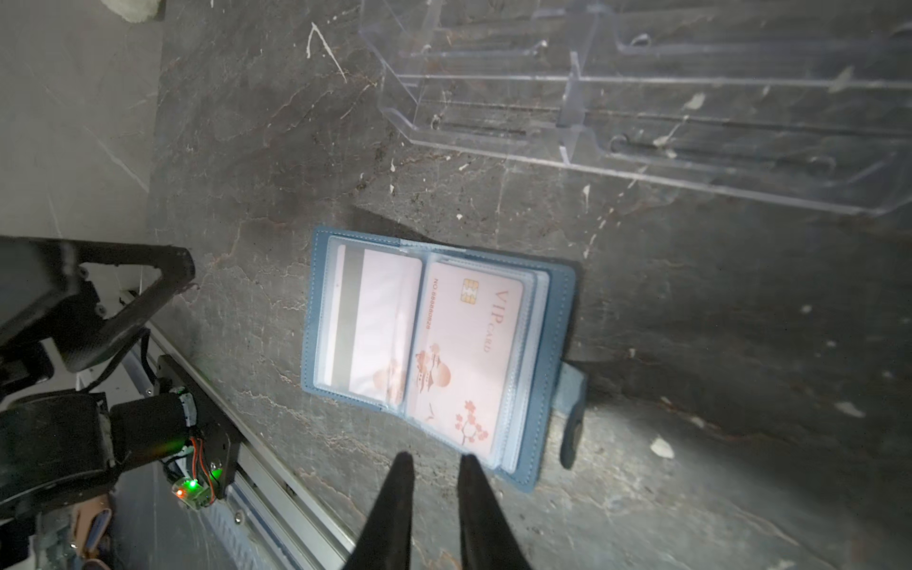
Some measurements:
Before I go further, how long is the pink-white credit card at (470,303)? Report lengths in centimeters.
8.7
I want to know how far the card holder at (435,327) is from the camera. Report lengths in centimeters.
18.0
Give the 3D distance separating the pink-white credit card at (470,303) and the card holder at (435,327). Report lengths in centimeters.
2.6
